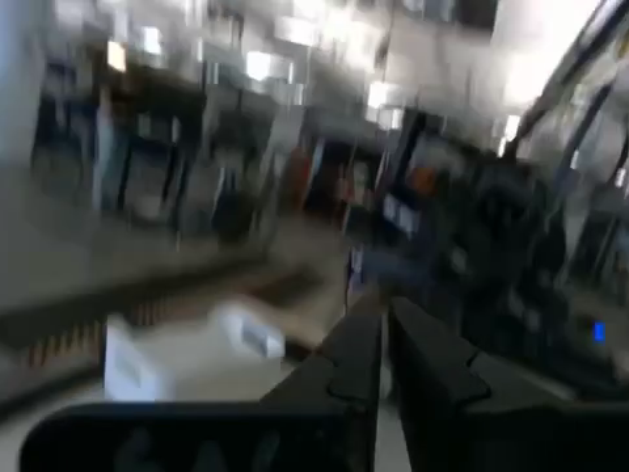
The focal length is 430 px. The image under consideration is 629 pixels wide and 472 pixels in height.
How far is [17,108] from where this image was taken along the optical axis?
193.56 inches

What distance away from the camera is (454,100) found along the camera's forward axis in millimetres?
3819

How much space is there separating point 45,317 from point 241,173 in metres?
2.946

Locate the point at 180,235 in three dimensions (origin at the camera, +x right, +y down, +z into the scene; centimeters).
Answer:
(-140.3, -0.6, 459.2)

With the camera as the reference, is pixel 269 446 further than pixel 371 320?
No

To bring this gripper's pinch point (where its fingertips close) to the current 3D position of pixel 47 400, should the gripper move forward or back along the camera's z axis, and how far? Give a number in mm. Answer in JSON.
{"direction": "forward", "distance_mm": 381}

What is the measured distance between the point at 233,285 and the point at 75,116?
3.036 meters

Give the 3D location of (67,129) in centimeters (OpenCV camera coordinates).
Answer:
(-279.0, -121.3, 502.3)

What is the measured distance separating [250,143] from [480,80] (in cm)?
254.5

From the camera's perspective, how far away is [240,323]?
2.143ft

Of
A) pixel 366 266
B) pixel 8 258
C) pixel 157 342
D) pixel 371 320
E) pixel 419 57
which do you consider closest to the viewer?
pixel 371 320

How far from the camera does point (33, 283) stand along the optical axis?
2.680 metres

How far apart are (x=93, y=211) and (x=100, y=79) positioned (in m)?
1.517

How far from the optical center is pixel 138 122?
192.50 inches

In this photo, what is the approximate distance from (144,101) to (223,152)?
99.1 centimetres

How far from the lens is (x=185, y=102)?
483.8cm

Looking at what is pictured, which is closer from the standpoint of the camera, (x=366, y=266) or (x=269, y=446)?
(x=269, y=446)

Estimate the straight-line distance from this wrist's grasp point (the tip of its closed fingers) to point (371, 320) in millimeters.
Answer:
21

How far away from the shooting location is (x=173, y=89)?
15.770 ft

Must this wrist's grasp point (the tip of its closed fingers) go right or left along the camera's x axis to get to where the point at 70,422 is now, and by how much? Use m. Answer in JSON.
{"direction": "left", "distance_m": 0.039}

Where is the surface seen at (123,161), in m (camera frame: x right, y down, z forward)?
(-2.114, -0.826, 4.900)

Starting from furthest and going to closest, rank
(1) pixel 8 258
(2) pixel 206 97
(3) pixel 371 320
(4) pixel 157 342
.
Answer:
(2) pixel 206 97 > (1) pixel 8 258 > (4) pixel 157 342 > (3) pixel 371 320

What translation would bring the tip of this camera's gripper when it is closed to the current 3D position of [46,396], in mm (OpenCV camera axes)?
(-315, 159, 382)

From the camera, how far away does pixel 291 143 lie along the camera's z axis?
16.138 ft

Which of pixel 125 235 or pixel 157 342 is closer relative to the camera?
pixel 157 342

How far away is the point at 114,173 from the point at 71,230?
4.317ft

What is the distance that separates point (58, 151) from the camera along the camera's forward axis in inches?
199.96
